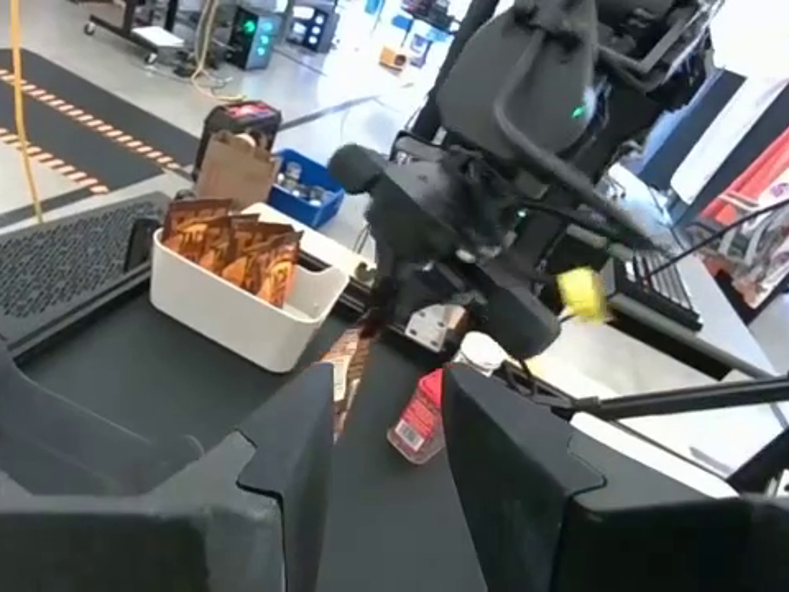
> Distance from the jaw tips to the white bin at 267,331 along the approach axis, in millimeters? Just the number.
398
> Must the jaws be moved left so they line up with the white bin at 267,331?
yes
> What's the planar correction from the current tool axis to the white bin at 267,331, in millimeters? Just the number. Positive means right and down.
-80, 156
